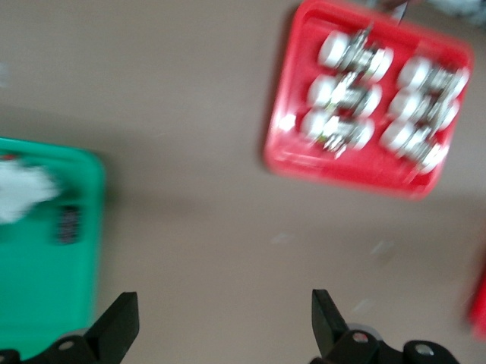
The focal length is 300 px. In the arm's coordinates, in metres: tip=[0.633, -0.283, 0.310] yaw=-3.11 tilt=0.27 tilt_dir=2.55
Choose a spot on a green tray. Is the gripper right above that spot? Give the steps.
Green tray: at (48, 276)
Where the gripper would land: (194, 178)
Gap right in the picture ≈ -0.228 m
Gap up in the picture ≈ -0.135 m
Picture right, in the arm's axes = (cos(yaw), sin(yaw)) = (cos(-3.11), sin(-3.11)) = (-1.000, -0.032)
Picture up, in the arm's axes = (-sin(yaw), cos(yaw)) = (0.032, -1.000)
Move = gap right × picture right + gap up × picture up = -0.228 × (-1.000, -0.032) + (-0.135) × (0.032, -1.000) = (0.224, 0.142) m
Goal = tip + move = (0.633, -0.283) + (0.224, 0.142) = (0.857, -0.141) m
Distance to move = √(0.224² + 0.142²) = 0.265 m
Lined up (within 0.02 m)? 0.265 ≥ 0.02, so no
